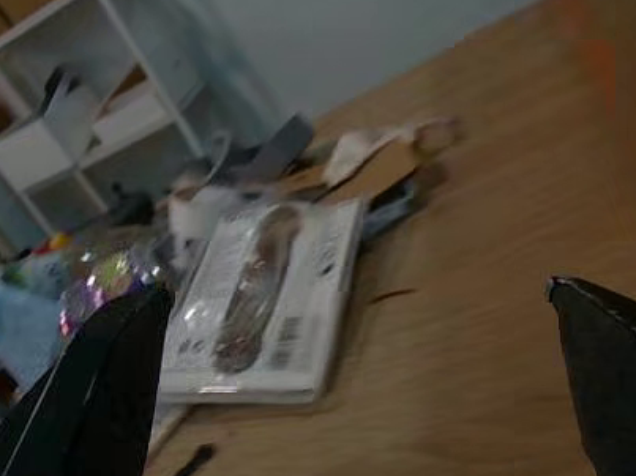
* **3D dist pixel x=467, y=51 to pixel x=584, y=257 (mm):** 348
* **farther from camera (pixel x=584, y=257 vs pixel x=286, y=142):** pixel x=286, y=142
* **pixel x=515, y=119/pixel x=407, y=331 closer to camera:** pixel x=407, y=331
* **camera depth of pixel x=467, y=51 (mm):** 587
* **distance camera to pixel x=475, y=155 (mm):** 418
